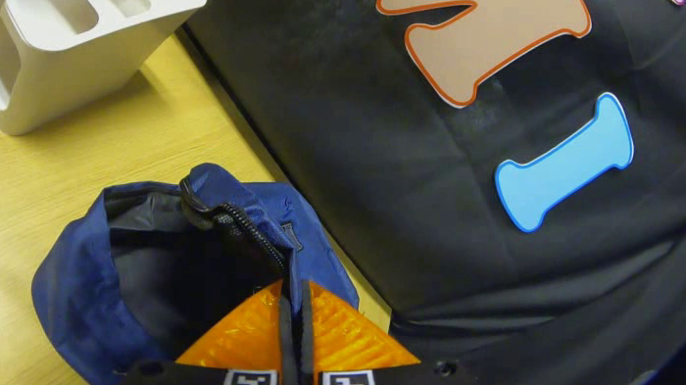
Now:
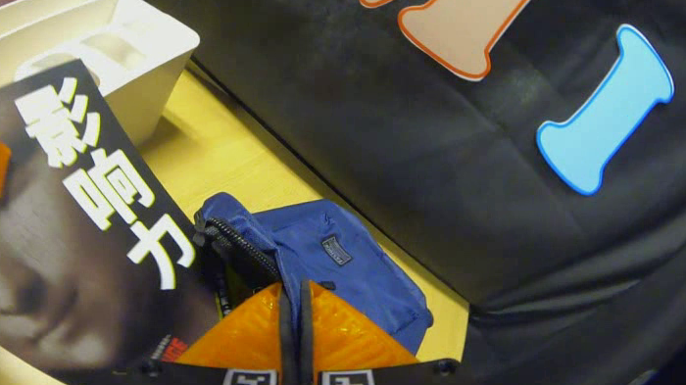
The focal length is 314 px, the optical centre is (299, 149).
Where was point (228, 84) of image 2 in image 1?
[209, 50]
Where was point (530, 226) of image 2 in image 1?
[467, 249]
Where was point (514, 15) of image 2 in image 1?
[515, 57]
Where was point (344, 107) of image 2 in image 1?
[323, 101]
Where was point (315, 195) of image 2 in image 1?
[269, 178]
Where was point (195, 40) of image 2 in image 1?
[202, 0]
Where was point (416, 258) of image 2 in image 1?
[352, 258]
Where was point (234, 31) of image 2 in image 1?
[236, 0]
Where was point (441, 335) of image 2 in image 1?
hidden
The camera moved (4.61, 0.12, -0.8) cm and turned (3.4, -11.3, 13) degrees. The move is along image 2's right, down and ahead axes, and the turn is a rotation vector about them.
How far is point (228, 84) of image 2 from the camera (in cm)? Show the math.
In image 1: (209, 50)
Lens distortion: too large to triangulate
Estimated depth ≈ 59.3 cm
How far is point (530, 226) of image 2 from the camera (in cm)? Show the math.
In image 1: (467, 249)
Lens distortion: too large to triangulate
Estimated depth ≈ 42.9 cm
